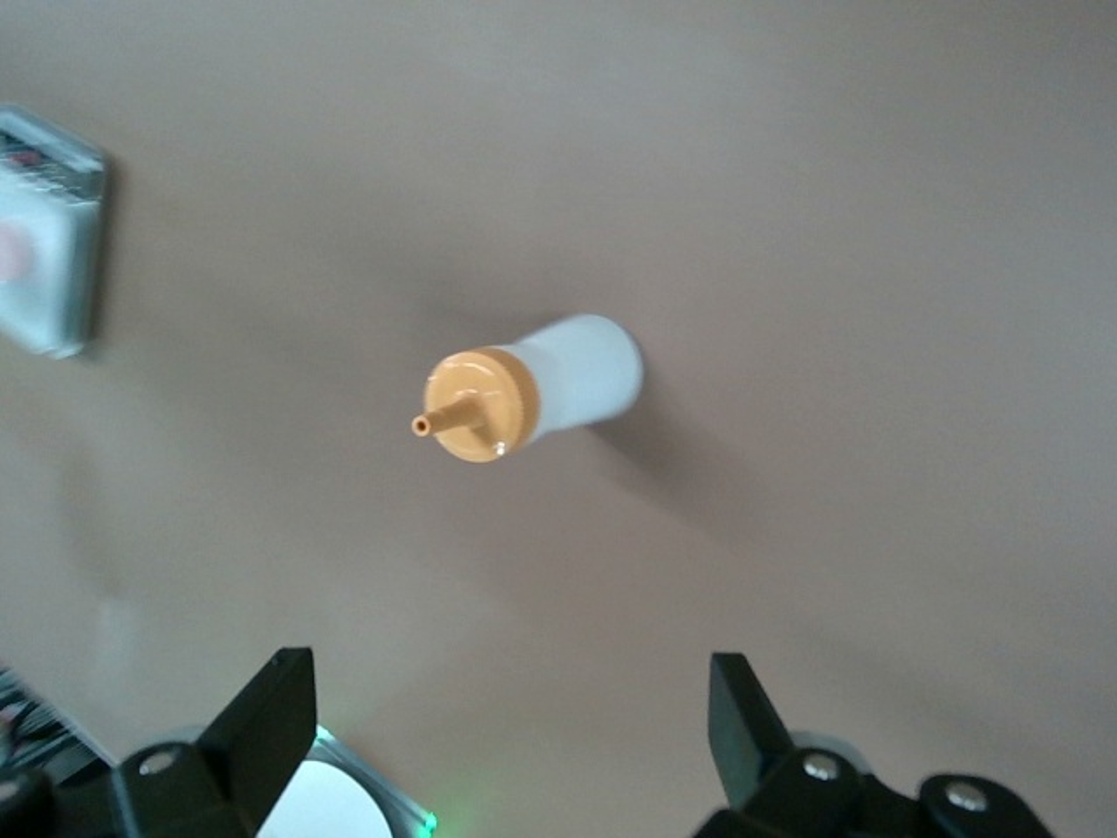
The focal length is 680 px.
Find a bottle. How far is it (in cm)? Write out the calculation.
Location: (571, 374)
Edge pixels: (510, 345), (541, 436)
Size in the image = sqrt((541 - 510)^2 + (436 - 345)^2) = 96 px
Real size ≈ 4.7 cm
Depth = focal length * real size / size in the image = 680 * 4.7 / 96 = 33.3 cm
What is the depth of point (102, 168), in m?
0.59
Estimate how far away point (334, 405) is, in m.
0.55
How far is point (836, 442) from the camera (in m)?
0.40
